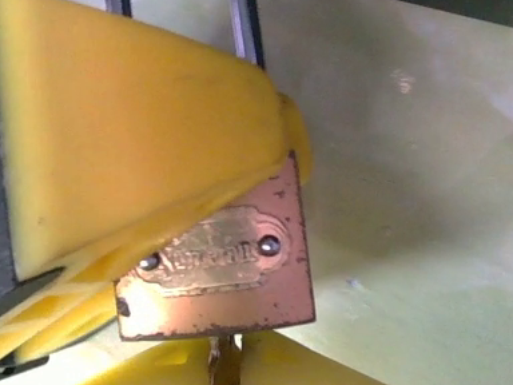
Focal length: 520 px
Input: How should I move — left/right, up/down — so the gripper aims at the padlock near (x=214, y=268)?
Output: 0.2 cm to the left; 2.9 cm up
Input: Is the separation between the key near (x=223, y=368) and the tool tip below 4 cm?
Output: Yes
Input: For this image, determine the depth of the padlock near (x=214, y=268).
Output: 6.9 cm
